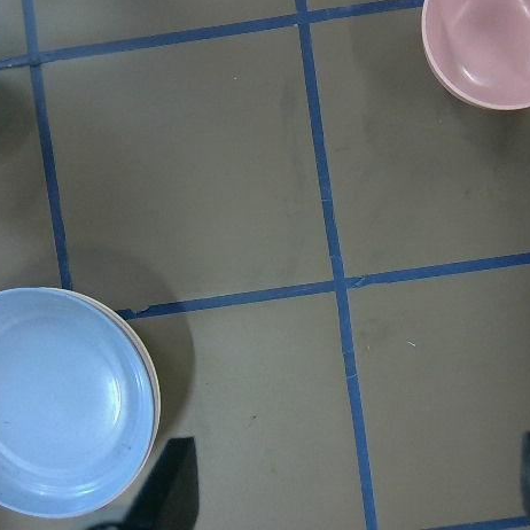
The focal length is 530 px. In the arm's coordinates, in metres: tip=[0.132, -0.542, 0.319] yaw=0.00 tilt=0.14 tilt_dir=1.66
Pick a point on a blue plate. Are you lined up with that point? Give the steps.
Blue plate: at (51, 391)
Spot straight below the gripper: (336, 327)
Error right in the image ≈ -0.258 m
Error up in the image ≈ -0.052 m
Image right, in the arm's axes = (cos(yaw), sin(yaw)) = (cos(0.00), sin(0.00)) = (1.000, 0.000)
Image up, in the arm's axes = (-sin(yaw), cos(yaw)) = (0.000, 1.000)
Move = error right × image right + error up × image up = -0.258 × (1.000, 0.000) + (-0.052) × (0.000, 1.000) = (-0.258, -0.052) m
Goal = tip + move = (0.132, -0.542) + (-0.258, -0.052) = (-0.126, -0.594) m
Length of the move = √((-0.258)² + (-0.052)²) = 0.263 m
Lined up (within 0.02 m)? 0.263 ≥ 0.02, so no
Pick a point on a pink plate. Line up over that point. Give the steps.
Pink plate: at (506, 41)
Spot straight below the gripper: (336, 327)
Error right in the image ≈ 0.154 m
Error up in the image ≈ 0.247 m
Image right, in the arm's axes = (cos(yaw), sin(yaw)) = (cos(0.00), sin(0.00)) = (1.000, 0.000)
Image up, in the arm's axes = (-sin(yaw), cos(yaw)) = (0.000, 1.000)
Move = error right × image right + error up × image up = 0.154 × (1.000, 0.000) + 0.247 × (0.000, 1.000) = (0.154, 0.247) m
Goal = tip + move = (0.132, -0.542) + (0.154, 0.247) = (0.286, -0.295) m
Length of the move = √(0.154² + 0.247²) = 0.291 m
Lined up before moving (within 0.02 m)? 0.291 ≥ 0.02, so no
